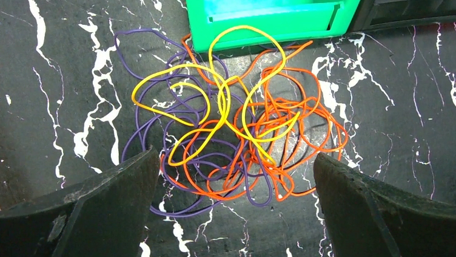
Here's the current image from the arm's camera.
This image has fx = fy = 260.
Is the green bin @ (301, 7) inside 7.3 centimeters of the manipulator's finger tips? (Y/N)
N
